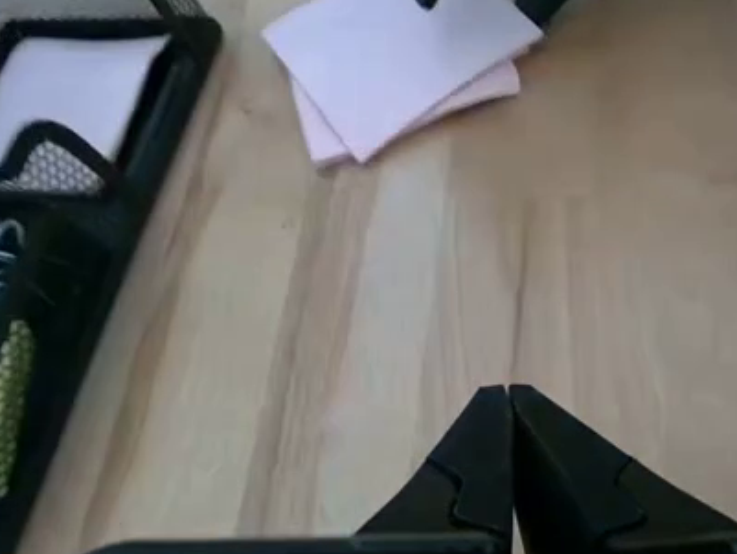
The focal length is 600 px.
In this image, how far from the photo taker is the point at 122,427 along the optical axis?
189 millimetres

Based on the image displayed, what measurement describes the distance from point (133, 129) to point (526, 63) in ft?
0.470

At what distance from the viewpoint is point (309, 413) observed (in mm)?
173

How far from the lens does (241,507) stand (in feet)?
0.550

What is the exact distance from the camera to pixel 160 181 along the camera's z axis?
0.227 metres

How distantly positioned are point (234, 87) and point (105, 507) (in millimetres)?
153

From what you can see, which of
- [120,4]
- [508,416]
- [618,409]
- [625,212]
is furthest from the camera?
[120,4]

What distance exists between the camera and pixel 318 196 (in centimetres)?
20.5

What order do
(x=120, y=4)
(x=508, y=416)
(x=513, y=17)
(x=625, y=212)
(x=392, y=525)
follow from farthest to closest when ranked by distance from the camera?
(x=120, y=4), (x=513, y=17), (x=625, y=212), (x=508, y=416), (x=392, y=525)

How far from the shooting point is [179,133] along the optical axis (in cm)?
23.4

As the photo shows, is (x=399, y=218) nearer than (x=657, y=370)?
No

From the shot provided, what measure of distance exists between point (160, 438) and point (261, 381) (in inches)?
1.35

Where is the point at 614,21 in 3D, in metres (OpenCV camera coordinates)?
(0.086, -0.089, 0.201)

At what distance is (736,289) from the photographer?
0.151 m

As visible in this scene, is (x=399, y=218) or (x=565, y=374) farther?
(x=399, y=218)

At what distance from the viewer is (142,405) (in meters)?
0.190

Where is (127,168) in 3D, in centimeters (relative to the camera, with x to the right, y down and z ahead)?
(-8.3, -3.7, 22.1)

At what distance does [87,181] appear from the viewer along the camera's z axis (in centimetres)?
20.7

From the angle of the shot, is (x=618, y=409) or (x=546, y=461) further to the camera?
(x=618, y=409)

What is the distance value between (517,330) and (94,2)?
0.210 m

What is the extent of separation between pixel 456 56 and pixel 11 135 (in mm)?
172

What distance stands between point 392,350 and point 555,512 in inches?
4.11

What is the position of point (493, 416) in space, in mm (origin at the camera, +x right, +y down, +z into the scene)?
(19, 21, 88)
